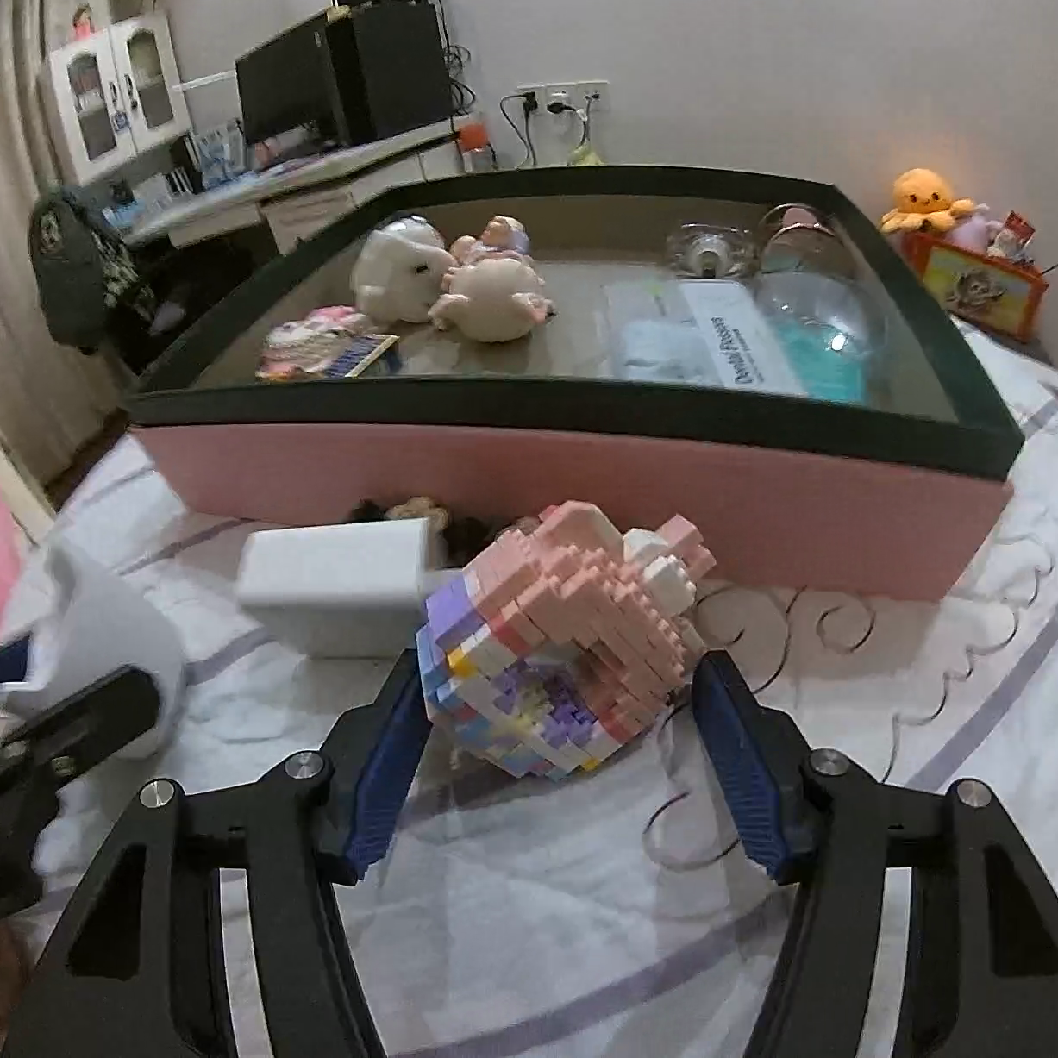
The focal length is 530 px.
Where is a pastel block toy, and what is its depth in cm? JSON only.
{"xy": [560, 643], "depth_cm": 9.0}
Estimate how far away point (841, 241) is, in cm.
19.7
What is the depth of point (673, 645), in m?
0.100
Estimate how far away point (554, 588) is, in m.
0.087
